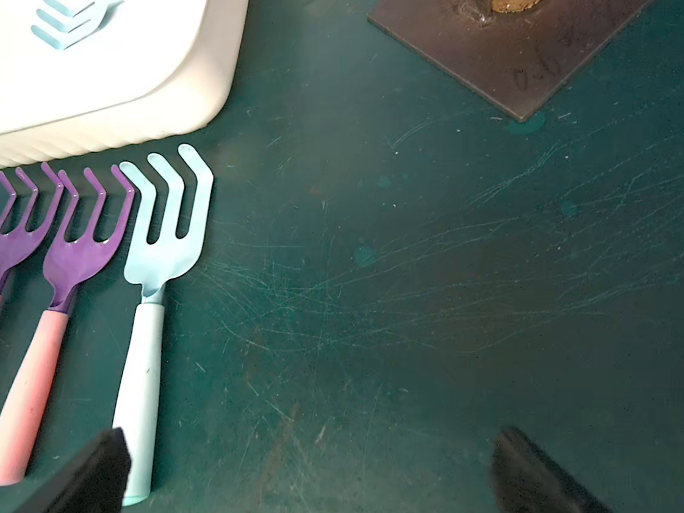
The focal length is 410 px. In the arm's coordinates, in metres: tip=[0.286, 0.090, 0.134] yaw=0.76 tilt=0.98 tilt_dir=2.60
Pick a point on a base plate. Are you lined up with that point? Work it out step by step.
Base plate: pixel (514, 54)
Where the gripper would land if it went straight down: (395, 460)
Error right in the image ≈ 0.096 m
Error up in the image ≈ 0.213 m
Image right, in the arm's axes = (cos(yaw), sin(yaw)) = (cos(0.76), sin(0.76)) = (0.725, 0.689)
Image up, in the arm's axes = (-sin(yaw), cos(yaw)) = (-0.689, 0.725)
Move = error right × image right + error up × image up = 0.096 × (0.725, 0.689) + 0.213 × (-0.689, 0.725) = (-0.077, 0.221) m
Goal = tip + move = (0.286, 0.090) + (-0.077, 0.221) = (0.209, 0.311) m
Distance to move = √((-0.077)² + 0.221²) = 0.234 m
Lined up (within 0.02 m)? 0.234 ≥ 0.02, so no
